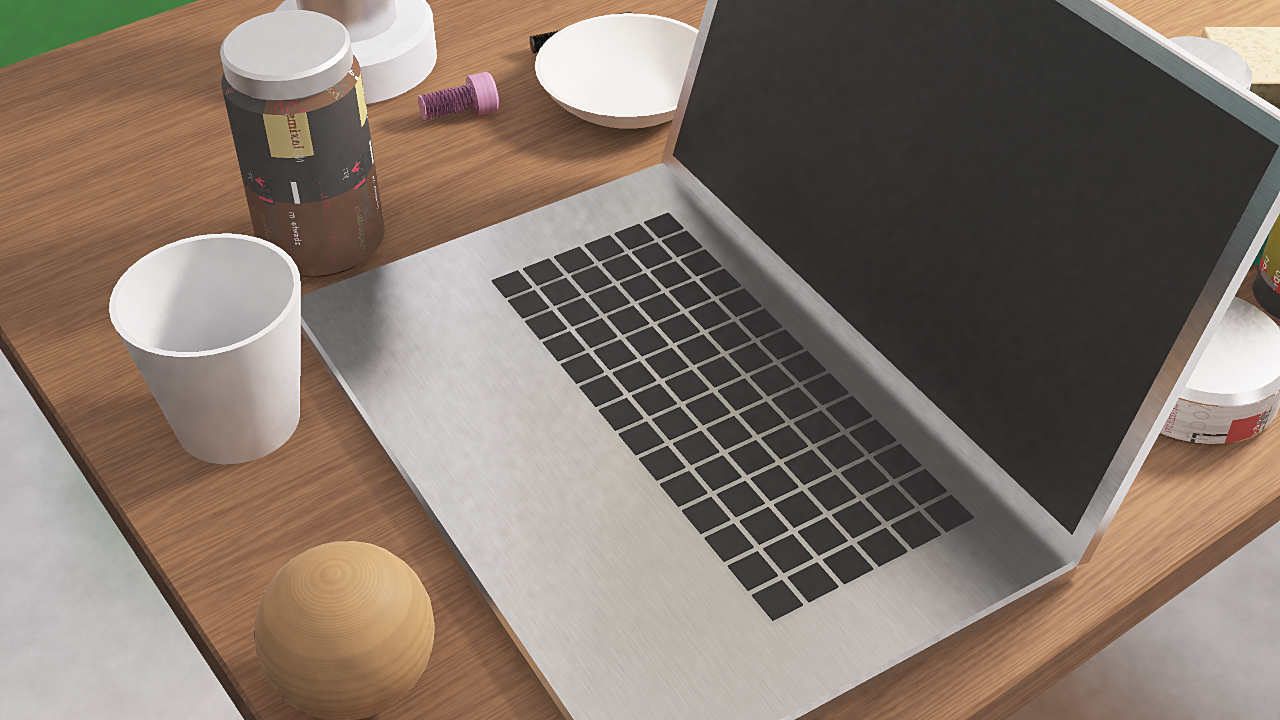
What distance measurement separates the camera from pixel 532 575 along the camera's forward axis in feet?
2.288

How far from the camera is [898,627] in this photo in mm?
675

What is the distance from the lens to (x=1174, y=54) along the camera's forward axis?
2.051 feet

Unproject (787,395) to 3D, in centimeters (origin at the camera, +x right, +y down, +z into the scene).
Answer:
(7.2, 1.7, 77.7)

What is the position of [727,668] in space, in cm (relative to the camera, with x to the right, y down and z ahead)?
(3.7, 12.9, 66.1)

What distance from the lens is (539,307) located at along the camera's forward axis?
0.826 m

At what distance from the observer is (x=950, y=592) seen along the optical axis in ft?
2.260

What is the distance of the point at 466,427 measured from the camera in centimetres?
76.4

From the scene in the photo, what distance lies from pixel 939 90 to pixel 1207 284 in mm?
165

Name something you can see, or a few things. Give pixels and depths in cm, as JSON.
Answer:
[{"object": "bolt", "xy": [462, 98], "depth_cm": 96.1}, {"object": "ball", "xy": [344, 630], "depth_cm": 61.1}]

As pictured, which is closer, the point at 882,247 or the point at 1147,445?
the point at 1147,445

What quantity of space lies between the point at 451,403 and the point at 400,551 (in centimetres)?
8.6

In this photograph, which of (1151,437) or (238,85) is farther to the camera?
(238,85)

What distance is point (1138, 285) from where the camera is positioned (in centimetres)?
65.3

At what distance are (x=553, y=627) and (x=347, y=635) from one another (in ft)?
0.330

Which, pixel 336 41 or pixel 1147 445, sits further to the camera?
pixel 336 41

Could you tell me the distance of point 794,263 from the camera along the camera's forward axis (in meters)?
0.832

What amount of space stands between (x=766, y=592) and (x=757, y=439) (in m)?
0.093
